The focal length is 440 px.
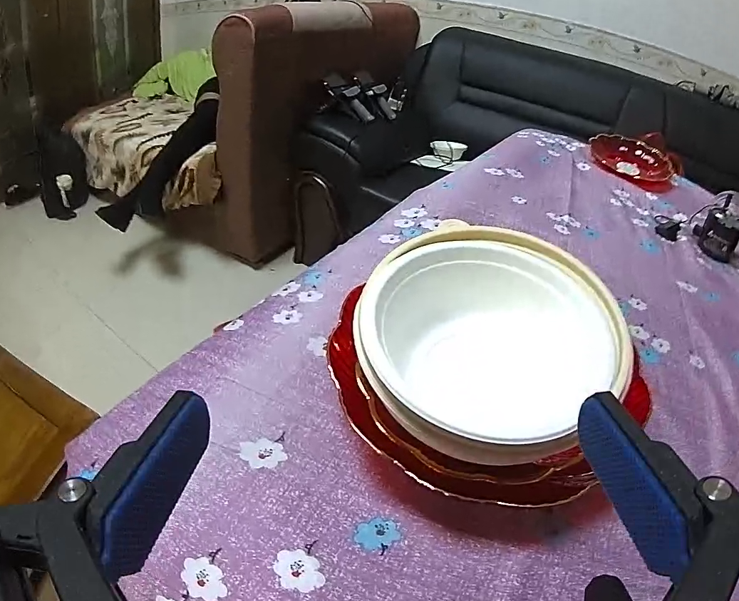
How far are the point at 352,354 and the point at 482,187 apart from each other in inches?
13.48

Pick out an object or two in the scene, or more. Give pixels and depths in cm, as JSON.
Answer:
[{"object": "white bowl", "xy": [494, 334], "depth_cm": 25.3}, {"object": "cream bowl", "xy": [623, 327], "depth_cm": 20.8}, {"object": "purple flowered tablecloth", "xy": [325, 555], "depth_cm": 19.0}]

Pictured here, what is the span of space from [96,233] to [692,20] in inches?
107.28

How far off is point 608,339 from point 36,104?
10.176 feet

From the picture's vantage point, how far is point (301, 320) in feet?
1.05

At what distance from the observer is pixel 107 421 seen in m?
0.24

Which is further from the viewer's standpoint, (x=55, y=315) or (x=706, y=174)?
(x=55, y=315)

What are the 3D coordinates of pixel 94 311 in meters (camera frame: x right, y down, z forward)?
(-1.015, 0.061, 1.388)

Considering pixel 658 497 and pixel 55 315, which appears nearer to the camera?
pixel 658 497

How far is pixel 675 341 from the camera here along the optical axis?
33.0 centimetres

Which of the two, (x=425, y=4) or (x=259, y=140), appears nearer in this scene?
(x=259, y=140)

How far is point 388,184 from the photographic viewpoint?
1.33 m

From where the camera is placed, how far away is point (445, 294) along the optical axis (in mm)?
256

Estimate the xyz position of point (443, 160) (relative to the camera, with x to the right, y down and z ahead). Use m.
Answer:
(0.258, -0.491, 1.468)

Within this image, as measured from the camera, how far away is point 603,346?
0.670 ft

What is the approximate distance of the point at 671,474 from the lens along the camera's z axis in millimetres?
68

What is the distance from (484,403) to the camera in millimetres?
229

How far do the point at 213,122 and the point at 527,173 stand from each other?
129.8 centimetres
